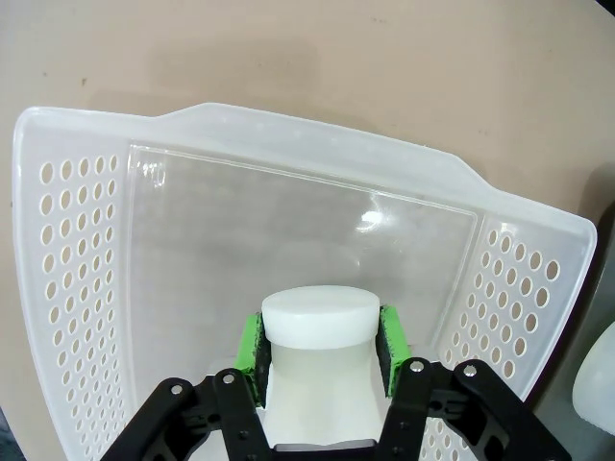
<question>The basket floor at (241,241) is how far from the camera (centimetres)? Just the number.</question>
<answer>17.2</answer>
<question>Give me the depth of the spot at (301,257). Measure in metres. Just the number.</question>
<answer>0.175</answer>
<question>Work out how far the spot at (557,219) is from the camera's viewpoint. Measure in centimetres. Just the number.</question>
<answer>9.6</answer>
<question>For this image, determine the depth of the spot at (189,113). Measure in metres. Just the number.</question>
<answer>0.083</answer>
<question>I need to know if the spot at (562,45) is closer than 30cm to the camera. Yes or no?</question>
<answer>yes</answer>
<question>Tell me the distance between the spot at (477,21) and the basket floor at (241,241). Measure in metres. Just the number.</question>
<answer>0.171</answer>
